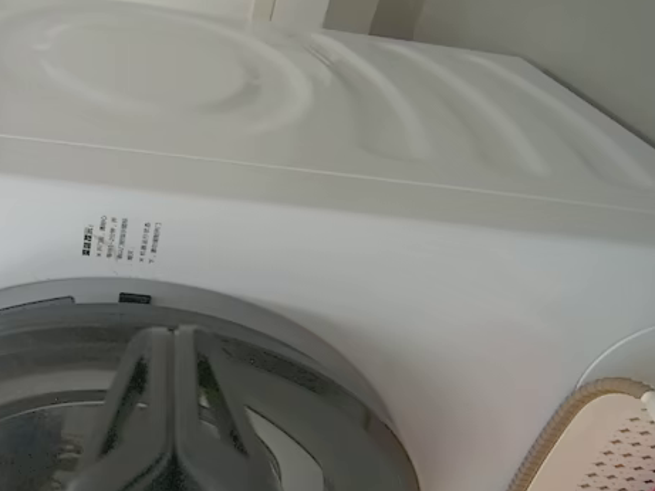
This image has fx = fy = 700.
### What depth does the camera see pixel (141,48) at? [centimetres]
58.5 centimetres

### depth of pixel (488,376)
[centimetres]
52.1 centimetres

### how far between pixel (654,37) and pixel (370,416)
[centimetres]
45.8 centimetres

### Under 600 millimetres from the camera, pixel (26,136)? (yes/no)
yes

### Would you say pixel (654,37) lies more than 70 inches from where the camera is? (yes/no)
no

